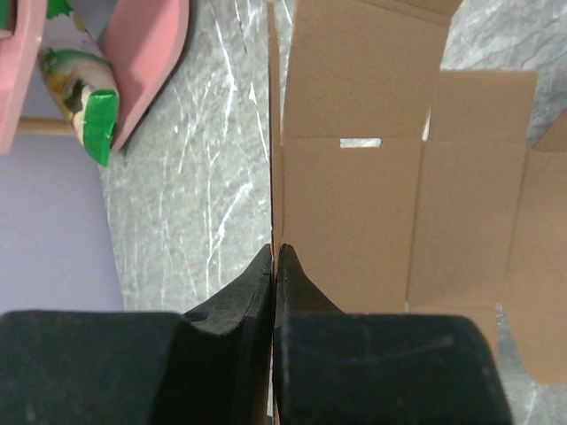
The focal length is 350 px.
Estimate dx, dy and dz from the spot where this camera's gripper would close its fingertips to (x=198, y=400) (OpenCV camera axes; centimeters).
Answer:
(-0.6, 0.4, -10.8)

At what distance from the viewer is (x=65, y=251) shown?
0.718 metres

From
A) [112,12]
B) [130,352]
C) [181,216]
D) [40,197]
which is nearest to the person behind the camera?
[130,352]

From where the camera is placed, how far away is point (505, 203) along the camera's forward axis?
8.64 inches

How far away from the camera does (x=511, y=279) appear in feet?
0.794

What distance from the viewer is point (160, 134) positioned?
1.892 ft

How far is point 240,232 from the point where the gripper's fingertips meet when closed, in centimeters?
32.6

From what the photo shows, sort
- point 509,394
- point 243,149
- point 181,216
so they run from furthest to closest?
point 181,216 > point 243,149 > point 509,394

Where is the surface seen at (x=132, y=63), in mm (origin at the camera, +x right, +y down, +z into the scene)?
(-255, -239, 559)

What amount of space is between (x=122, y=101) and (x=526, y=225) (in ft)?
1.977

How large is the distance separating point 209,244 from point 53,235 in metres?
0.414

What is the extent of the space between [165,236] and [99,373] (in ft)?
1.985

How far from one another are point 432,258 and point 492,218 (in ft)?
0.155

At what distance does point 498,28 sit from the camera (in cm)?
25.6

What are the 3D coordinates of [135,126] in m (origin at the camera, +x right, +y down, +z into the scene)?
(-0.280, -0.154, 0.629)

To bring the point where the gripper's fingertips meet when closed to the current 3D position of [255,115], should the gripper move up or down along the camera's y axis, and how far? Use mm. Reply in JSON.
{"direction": "up", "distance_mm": 136}

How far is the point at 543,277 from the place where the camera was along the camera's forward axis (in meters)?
0.237

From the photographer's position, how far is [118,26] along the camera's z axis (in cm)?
57.7

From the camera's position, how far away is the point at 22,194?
0.685 m

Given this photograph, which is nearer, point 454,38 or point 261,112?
point 454,38

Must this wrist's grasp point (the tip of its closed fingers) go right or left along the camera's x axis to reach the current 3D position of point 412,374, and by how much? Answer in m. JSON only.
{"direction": "right", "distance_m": 0.016}

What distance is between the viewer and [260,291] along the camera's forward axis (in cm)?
9.3

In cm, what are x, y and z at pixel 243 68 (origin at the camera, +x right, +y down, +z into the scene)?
(-5.9, -17.8, 43.5)

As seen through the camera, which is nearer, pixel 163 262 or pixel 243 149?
pixel 243 149

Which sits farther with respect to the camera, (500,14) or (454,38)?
(454,38)

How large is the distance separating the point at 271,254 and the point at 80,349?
99 millimetres

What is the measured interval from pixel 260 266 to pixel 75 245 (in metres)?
0.766
